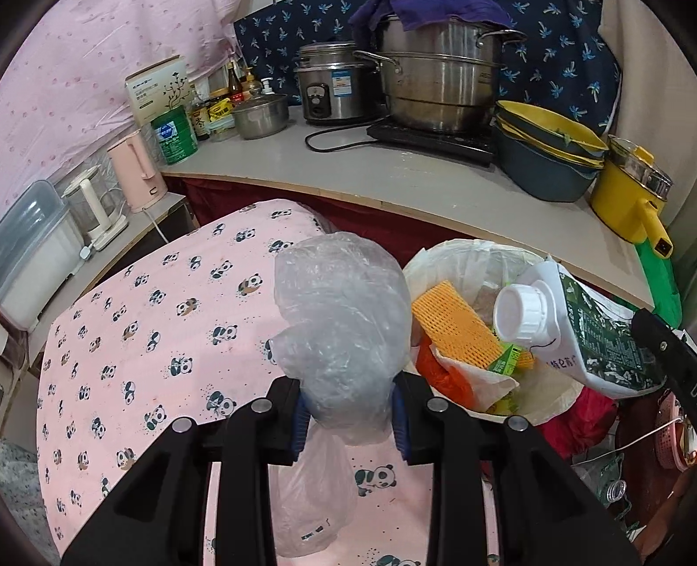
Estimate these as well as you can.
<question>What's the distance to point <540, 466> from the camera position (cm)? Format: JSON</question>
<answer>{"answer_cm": 4.6}</answer>
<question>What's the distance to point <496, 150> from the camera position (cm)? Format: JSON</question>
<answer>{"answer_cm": 43.8}</answer>
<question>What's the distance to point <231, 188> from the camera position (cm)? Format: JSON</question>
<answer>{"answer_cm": 63.4}</answer>
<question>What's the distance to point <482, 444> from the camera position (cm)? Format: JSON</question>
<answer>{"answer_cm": 6.2}</answer>
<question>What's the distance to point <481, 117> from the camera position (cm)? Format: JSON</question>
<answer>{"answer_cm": 45.2}</answer>
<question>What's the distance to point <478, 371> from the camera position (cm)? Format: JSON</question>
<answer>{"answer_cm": 29.1}</answer>
